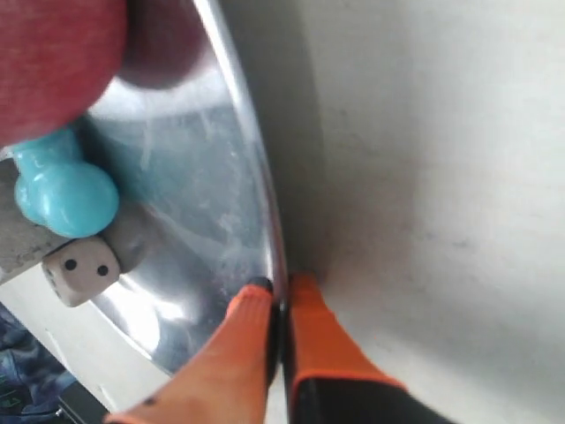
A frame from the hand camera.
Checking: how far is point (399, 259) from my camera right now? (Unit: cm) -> 11.3 cm
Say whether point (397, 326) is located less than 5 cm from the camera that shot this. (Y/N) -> N
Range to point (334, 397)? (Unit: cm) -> 6.6 cm
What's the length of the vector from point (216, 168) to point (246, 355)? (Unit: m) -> 0.060 m
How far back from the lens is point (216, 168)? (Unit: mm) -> 124 mm
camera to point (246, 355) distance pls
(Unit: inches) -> 3.1 in
